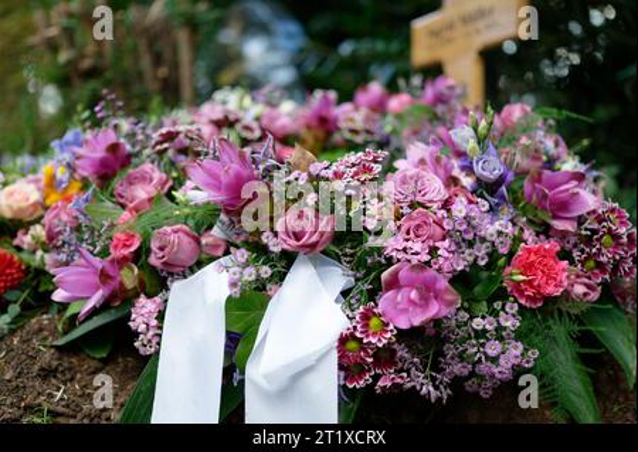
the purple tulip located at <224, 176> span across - 7.1 cm
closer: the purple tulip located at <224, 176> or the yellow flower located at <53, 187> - the purple tulip
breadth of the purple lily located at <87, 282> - 7.1 cm
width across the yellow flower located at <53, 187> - 4.8 cm
